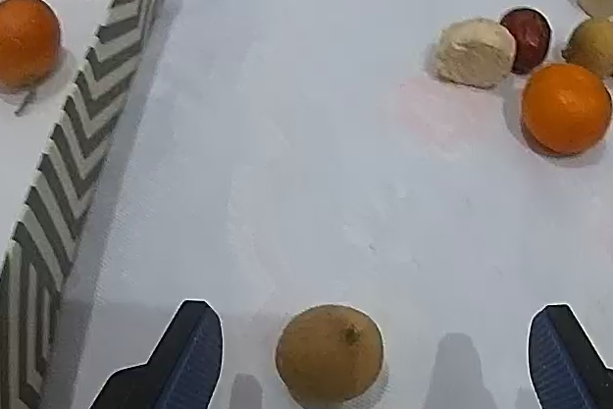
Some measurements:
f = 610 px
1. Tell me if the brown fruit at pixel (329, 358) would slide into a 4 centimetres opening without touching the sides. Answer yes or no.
Yes
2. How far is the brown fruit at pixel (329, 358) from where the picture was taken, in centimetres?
13.1 centimetres
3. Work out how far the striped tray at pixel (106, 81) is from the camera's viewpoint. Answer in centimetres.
17.2 centimetres
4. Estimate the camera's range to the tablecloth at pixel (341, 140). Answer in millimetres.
197 millimetres
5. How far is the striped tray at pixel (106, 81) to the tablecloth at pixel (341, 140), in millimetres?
78 millimetres
